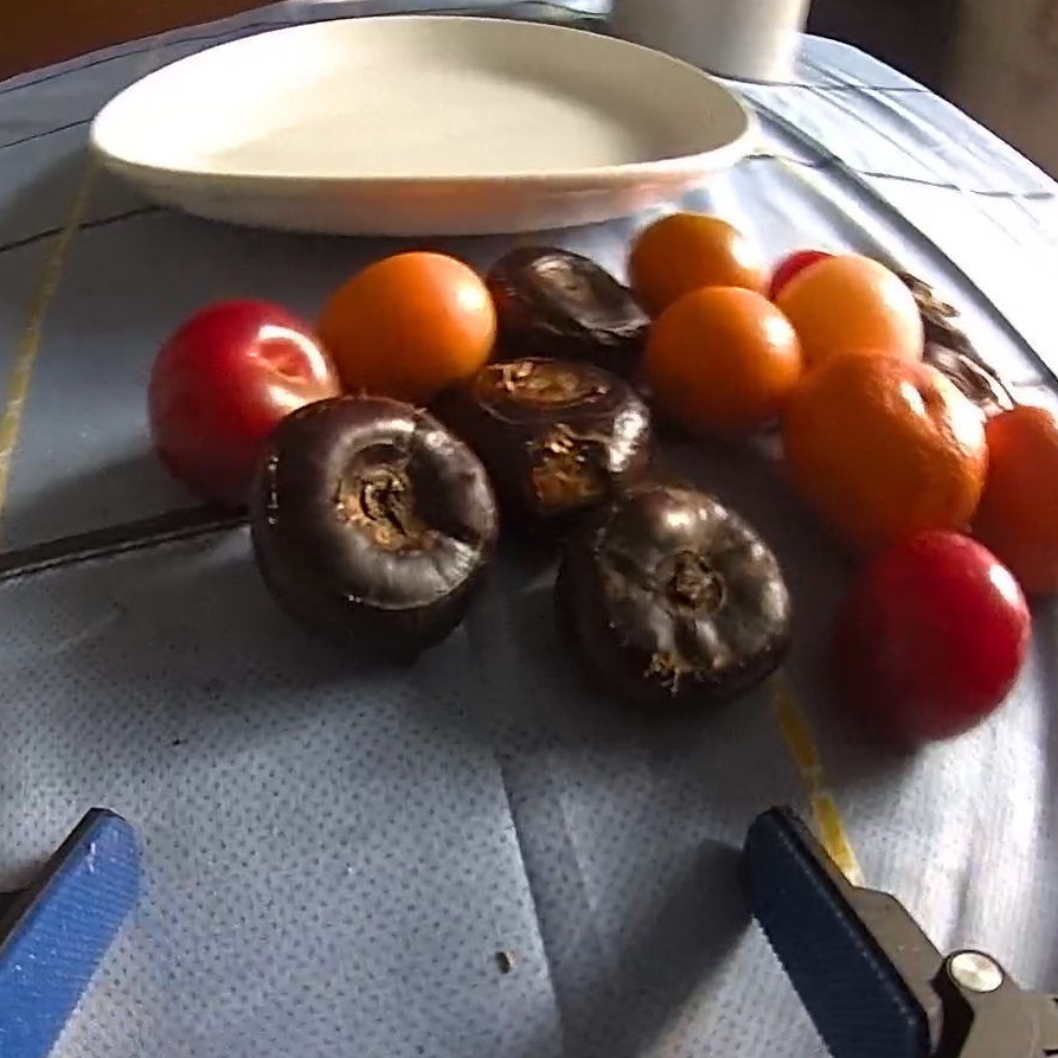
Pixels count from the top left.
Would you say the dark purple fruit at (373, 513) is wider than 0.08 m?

No.

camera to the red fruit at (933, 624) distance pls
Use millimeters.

102

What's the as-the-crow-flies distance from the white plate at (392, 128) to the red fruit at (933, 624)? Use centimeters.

27.6

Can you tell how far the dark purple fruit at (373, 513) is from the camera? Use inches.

4.7

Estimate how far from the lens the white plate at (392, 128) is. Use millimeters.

255

